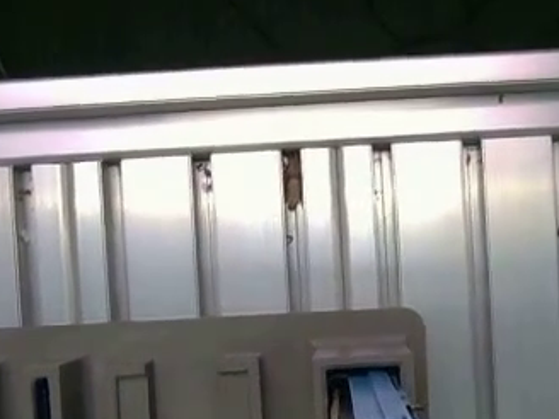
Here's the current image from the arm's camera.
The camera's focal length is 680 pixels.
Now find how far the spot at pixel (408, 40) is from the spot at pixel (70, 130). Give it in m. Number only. 0.884
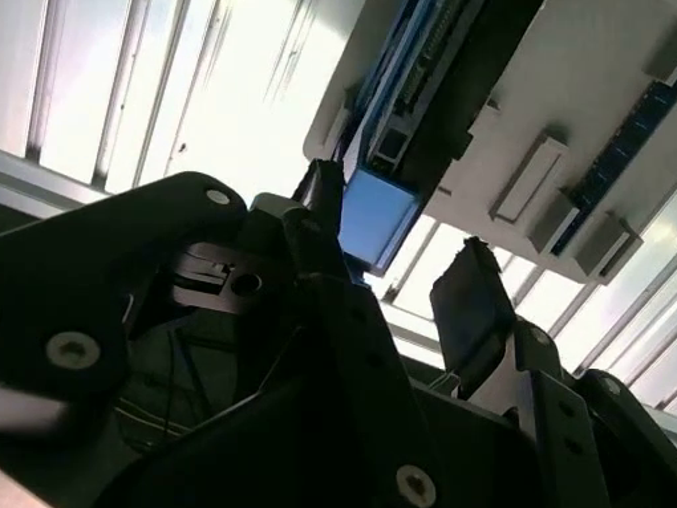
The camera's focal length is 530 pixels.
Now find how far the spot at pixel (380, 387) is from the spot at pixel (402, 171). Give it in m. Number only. 0.090
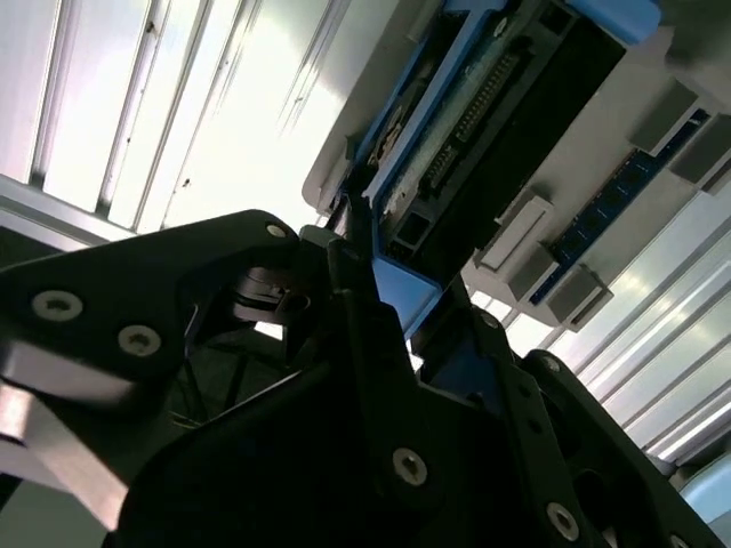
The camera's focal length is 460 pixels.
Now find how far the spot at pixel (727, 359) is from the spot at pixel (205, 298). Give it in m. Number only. 0.414
